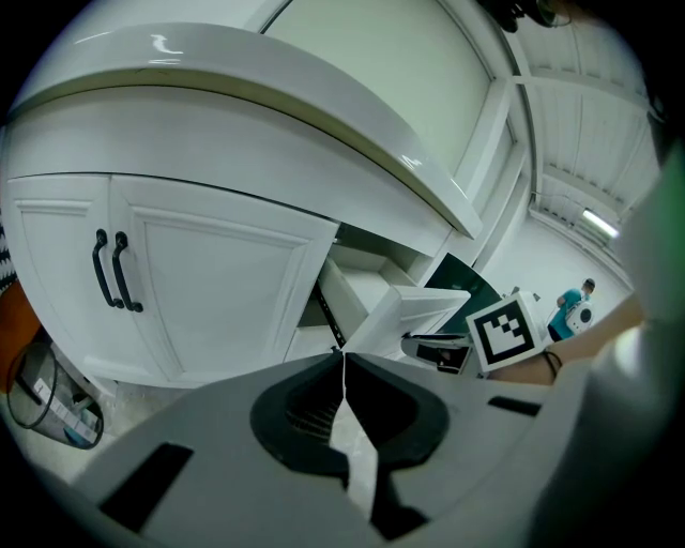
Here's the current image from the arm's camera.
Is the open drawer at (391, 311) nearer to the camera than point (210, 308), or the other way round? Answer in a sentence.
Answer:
Pretty sure it's the open drawer at (391, 311).
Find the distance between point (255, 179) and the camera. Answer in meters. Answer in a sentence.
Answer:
That's 0.146 metres.
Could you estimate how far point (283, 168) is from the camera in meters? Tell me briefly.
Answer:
Close to 0.151 metres.
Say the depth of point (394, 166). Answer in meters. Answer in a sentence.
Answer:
I'd say 0.178 metres.
